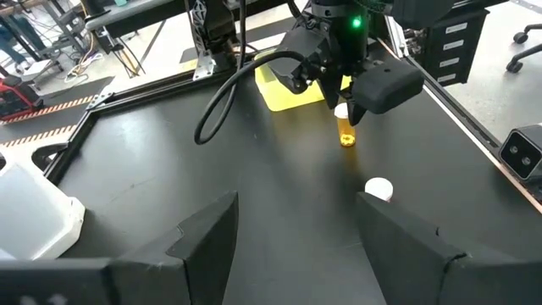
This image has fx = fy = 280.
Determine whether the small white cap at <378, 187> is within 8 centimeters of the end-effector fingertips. no
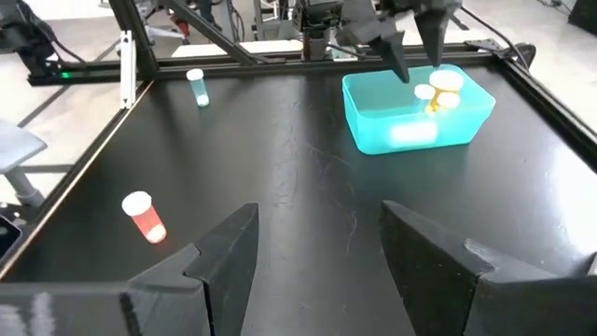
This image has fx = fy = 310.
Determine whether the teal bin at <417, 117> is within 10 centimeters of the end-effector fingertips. no
